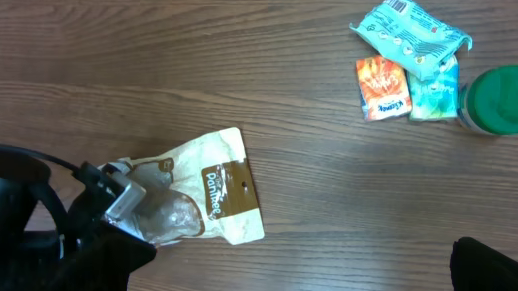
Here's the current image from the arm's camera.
can u tell if the teal packet at (410, 36) is left or right of gripper
right

Determine the lateral and vertical displacement of the end effector required to align it with the white barcode label at (394, 1) in the gripper's frame.
111 mm to the right, then 55 mm up

Please estimate the fingertips' distance from the orange packet at (381, 73).
approximately 320 mm

The teal packet at (410, 36) — how far ahead of the fingertips along the approach axis?
approximately 303 mm

Relative to the claw's center line in the wrist camera, how far up or down is the teal packet at (410, 36)?
20 mm up

gripper pushed 760 mm where it points... still short of the white barcode label at (394, 1)? (yes/no)
no

